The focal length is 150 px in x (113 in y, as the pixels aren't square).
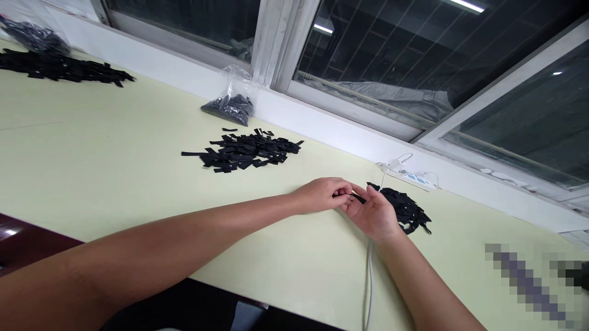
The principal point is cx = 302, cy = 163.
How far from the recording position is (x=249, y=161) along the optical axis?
1.264 ft

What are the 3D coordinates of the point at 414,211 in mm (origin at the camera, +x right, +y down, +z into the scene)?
(328, 186, 431)

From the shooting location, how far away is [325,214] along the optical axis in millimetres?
323

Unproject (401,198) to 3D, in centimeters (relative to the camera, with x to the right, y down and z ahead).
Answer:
(29.8, 13.8, 44.2)

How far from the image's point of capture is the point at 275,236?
0.253m

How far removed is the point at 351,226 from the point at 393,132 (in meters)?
0.595

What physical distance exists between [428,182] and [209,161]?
797 mm

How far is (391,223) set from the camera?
0.249 m

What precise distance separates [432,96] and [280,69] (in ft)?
2.312

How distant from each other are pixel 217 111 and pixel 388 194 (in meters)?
0.664

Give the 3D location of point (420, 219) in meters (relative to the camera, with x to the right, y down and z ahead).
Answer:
(0.339, 0.211, 0.422)

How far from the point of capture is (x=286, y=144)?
20.39 inches

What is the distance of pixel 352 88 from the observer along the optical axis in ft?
2.472

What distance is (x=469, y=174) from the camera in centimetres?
67.3

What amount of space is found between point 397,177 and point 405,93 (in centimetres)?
54.2

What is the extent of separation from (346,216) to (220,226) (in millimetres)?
259

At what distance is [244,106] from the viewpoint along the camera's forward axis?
54.5cm

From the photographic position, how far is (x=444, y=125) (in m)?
0.576
